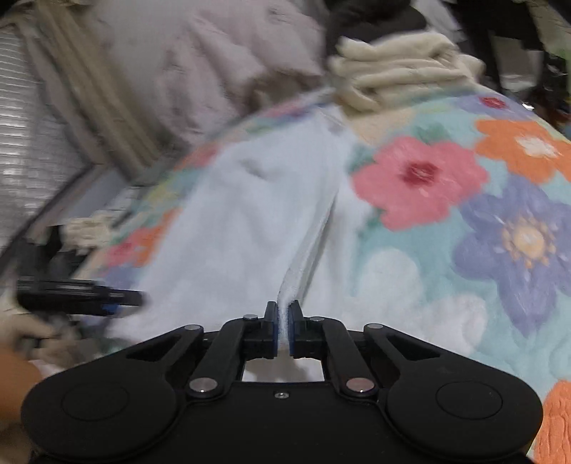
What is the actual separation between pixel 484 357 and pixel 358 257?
13.7 cm

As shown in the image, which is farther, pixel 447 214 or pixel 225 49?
pixel 225 49

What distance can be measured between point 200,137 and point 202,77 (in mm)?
278

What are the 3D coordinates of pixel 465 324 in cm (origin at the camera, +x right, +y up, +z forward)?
(12.1, -4.9, 13.9)

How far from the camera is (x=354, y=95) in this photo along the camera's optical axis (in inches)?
16.77

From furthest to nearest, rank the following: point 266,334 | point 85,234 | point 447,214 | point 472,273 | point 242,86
point 242,86 > point 85,234 > point 447,214 > point 472,273 > point 266,334

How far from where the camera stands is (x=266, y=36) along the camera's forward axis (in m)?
0.85

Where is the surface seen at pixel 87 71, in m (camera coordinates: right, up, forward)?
(-1.202, 1.112, 1.050)

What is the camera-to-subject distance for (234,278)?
0.824ft

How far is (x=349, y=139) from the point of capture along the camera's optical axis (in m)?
0.39

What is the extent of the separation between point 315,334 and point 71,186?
1.66m

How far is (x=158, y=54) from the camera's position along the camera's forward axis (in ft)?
3.27

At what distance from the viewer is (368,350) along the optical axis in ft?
0.28

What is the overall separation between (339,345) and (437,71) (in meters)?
0.50

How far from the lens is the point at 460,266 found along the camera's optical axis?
16.9 cm

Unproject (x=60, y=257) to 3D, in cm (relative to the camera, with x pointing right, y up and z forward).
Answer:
(-73.7, -2.9, 67.0)

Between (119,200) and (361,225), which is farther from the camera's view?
(119,200)

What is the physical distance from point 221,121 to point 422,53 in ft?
2.72

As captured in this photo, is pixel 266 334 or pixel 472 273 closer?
pixel 266 334

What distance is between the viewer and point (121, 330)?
0.921 ft

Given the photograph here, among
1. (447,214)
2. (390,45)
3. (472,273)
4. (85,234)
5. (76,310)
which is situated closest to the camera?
(472,273)

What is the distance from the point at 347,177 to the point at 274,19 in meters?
1.01

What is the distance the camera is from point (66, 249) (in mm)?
710
